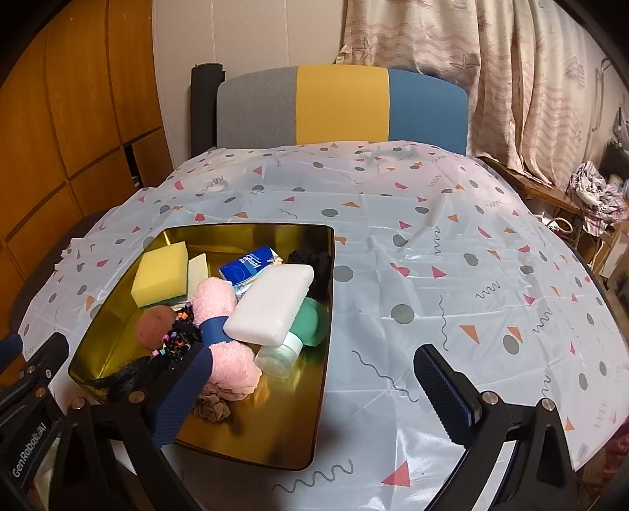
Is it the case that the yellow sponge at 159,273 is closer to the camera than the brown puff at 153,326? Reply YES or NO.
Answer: NO.
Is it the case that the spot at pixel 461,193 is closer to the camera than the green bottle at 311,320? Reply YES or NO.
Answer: NO.
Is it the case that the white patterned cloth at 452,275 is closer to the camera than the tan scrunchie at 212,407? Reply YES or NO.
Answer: NO.
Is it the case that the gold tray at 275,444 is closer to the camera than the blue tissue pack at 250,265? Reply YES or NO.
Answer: YES.
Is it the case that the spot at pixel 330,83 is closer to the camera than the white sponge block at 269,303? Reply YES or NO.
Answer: NO.
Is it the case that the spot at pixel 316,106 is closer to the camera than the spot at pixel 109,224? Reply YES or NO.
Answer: NO.
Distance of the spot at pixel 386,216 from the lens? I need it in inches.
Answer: 17.3
